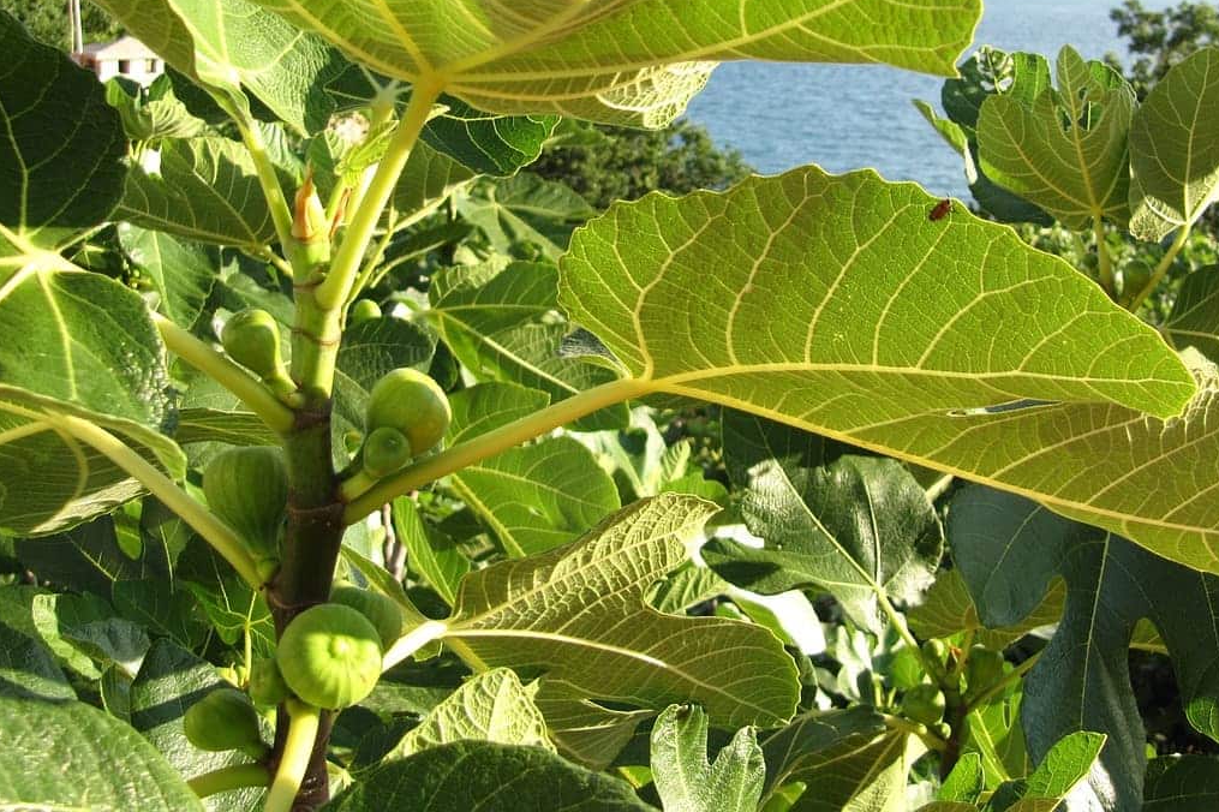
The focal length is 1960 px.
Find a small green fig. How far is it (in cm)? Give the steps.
Pixel: (249, 493)
Edge pixels: (235, 448), (268, 554)
Size in pixels = sqrt((268 - 235)^2 + (554 - 448)^2) = 111 px
Physical size: about 3.1 cm
Depth = focal length * physical size / size in pixels = 1960 * 3.1 / 111 = 54.7 cm
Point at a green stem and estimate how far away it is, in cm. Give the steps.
Pixel: (493, 445)
Edge pixels: (345, 515), (639, 380)
Size in pixels = sqrt((639 - 345)^2 + (515 - 380)^2) = 324 px
Physical size: about 9.2 cm
Depth = focal length * physical size / size in pixels = 1960 * 9.2 / 324 = 55.7 cm
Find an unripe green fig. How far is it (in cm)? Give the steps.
Pixel: (330, 656)
Edge pixels: (276, 643), (383, 669)
Size in pixels = sqrt((383 - 276)^2 + (669 - 643)^2) = 110 px
Physical size: about 2.9 cm
Depth = focal length * physical size / size in pixels = 1960 * 2.9 / 110 = 51.7 cm
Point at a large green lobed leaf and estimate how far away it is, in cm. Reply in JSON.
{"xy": [940, 359], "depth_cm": 53.1}
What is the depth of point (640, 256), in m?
0.536
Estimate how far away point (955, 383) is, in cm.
53.5
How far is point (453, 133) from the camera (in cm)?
66.4
